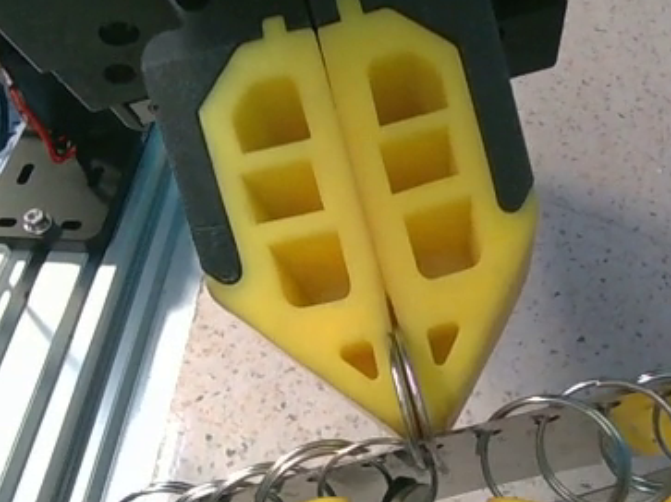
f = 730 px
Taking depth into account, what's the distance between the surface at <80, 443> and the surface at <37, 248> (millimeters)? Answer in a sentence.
I'd say 116 mm.

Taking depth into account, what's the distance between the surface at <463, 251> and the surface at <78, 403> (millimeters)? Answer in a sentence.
I'd say 278 mm.

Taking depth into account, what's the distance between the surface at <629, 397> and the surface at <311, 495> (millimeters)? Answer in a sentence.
I'd say 55 mm.

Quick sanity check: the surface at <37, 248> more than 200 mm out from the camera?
Yes

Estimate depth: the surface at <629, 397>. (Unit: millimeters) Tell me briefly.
Close to 115 mm.

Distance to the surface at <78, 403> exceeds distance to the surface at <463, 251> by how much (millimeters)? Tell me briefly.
Roughly 231 mm farther from the camera.

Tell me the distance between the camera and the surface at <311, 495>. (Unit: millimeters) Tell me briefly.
Depth: 120 mm.

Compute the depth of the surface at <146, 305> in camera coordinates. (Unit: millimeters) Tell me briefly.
Depth: 378 mm.

